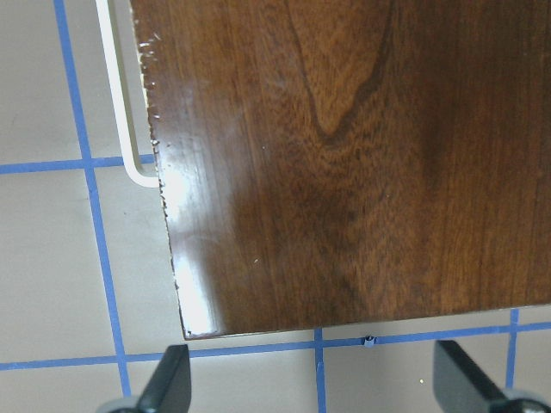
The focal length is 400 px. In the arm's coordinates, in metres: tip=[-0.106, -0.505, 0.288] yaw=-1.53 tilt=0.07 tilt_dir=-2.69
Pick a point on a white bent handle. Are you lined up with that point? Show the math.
White bent handle: at (131, 157)
Where the gripper would land: (295, 278)
Gap right in the image ≈ -0.115 m
Gap up in the image ≈ 0.073 m
Image right, in the arm's axes = (cos(yaw), sin(yaw)) = (cos(-1.53), sin(-1.53)) = (0.041, -0.999)
Image up, in the arm's axes = (-sin(yaw), cos(yaw)) = (0.999, 0.041)
Move = gap right × image right + gap up × image up = -0.115 × (0.041, -0.999) + 0.073 × (0.999, 0.041) = (0.068, 0.118) m
Goal = tip + move = (-0.106, -0.505) + (0.068, 0.118) = (-0.038, -0.387) m
Length of the move = √(0.068² + 0.118²) = 0.136 m
Lined up (within 0.02 m)? 0.136 ≥ 0.02, so no
